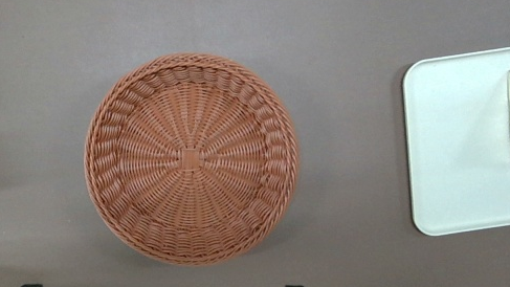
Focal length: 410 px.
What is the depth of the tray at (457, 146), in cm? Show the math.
Real span: about 26.6 cm
Opposite edges: (464, 55), (477, 229)
Apparent span = sqrt((477 - 464)^2 + (229 - 55)^2) = 174 px
Depth = focal length * real span / apparent span = 410 * 26.6 / 174 = 62.7 cm
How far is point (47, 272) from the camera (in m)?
0.635
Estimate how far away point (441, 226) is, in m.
0.624
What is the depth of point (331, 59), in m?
0.594
